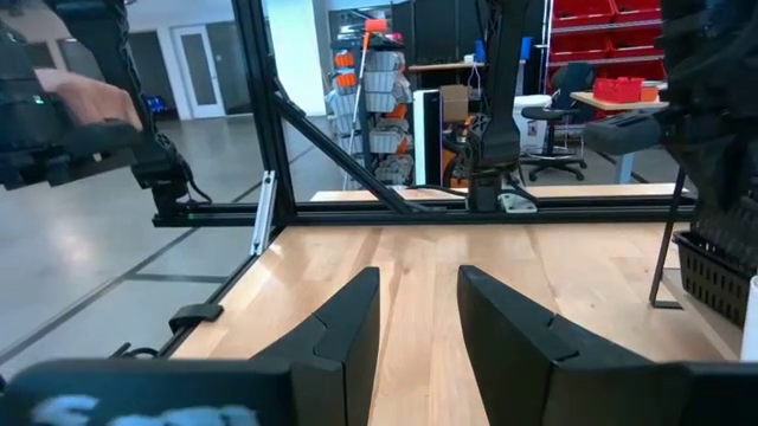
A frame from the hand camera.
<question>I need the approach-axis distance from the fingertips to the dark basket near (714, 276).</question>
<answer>approximately 7.2 inches</answer>
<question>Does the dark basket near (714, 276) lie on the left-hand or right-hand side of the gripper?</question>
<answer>right</answer>
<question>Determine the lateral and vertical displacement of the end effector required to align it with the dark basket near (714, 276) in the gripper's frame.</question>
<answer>right: 10.6 inches and down: 4.1 inches</answer>
